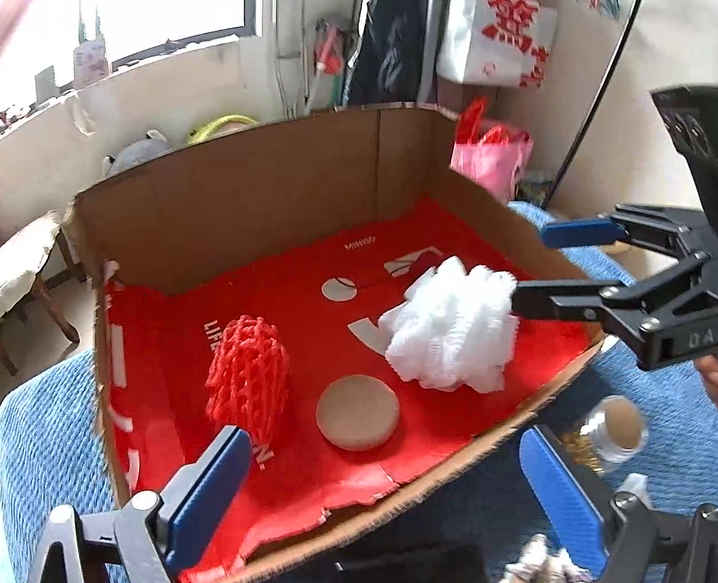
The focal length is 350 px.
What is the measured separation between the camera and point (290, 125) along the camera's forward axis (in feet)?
0.88

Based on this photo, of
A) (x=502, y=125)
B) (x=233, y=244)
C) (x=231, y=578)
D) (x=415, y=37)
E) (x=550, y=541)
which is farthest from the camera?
(x=502, y=125)

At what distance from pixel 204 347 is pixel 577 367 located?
29.9 centimetres

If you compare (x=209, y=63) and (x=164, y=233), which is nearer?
(x=164, y=233)

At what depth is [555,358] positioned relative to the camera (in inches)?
10.35

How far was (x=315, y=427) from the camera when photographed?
8.70 inches

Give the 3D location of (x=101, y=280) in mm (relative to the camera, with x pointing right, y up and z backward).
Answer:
(-212, 16, -227)

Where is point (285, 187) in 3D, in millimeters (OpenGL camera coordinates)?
(-69, 98, -309)

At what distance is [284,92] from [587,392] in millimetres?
1748

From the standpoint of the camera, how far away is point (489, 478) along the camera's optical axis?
0.20 m

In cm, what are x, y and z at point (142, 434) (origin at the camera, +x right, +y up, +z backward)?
(-14.6, -8.8, -18.2)

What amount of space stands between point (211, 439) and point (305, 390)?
7.8 cm

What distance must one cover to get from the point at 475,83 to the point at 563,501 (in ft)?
3.34

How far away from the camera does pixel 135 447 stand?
17.2 centimetres

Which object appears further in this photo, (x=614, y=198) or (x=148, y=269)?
(x=614, y=198)

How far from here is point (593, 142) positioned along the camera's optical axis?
0.80 meters

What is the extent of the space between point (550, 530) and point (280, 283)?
1.008 feet

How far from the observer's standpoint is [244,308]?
0.30 m

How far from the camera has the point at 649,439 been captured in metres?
0.21

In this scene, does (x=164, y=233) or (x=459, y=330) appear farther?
(x=164, y=233)

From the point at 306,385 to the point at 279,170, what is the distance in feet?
0.62

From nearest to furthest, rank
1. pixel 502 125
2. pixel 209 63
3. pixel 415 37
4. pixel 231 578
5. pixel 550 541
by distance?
pixel 231 578 < pixel 550 541 < pixel 415 37 < pixel 502 125 < pixel 209 63

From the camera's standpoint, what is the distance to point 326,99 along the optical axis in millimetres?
1539
